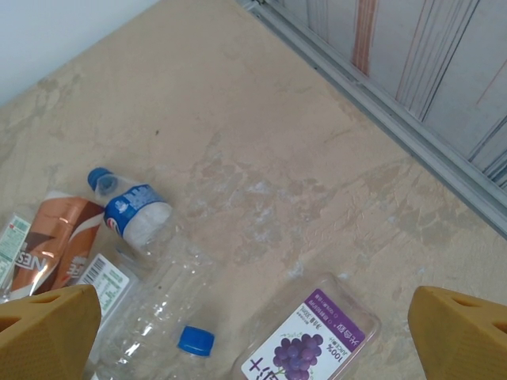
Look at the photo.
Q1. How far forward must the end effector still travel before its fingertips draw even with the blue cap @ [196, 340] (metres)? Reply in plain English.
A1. Along the tool axis, the blue cap @ [196, 340] sits beyond the tool tip by 0.115 metres.

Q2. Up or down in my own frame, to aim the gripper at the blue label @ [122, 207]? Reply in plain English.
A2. In the gripper's own frame, the vertical direction toward the blue label @ [122, 207] is down.

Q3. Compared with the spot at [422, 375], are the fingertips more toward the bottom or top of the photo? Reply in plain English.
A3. The fingertips are nearer the top of the photo than the spot at [422, 375].

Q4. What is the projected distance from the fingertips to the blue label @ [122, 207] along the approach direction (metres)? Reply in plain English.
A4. Along the tool axis, the blue label @ [122, 207] sits beyond the tool tip by 0.220 metres.

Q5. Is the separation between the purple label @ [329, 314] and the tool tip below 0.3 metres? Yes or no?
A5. Yes

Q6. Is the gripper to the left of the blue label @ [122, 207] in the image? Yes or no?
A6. No

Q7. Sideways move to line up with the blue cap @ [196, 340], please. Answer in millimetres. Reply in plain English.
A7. The lateral move that lines the hand up with the blue cap @ [196, 340] is 51 millimetres left.

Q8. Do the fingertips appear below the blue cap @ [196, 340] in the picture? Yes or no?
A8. No.

